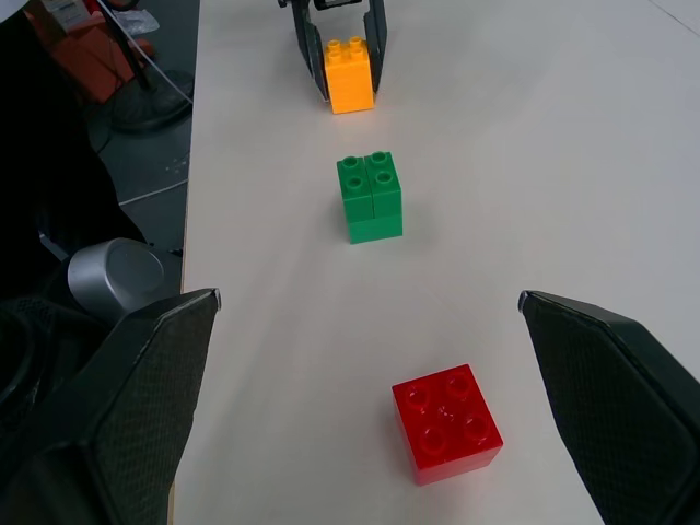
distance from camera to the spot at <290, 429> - 19.2 centimeters.
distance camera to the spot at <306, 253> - 25.3 centimeters.
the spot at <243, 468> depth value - 18.3 centimeters.
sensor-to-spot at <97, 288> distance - 36.1 centimeters.
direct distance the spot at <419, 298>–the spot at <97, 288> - 28.1 centimeters.
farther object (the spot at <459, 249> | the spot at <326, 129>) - The spot at <326, 129>.
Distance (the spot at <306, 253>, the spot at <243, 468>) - 11.9 centimeters.
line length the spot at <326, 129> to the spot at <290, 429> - 21.8 centimeters.
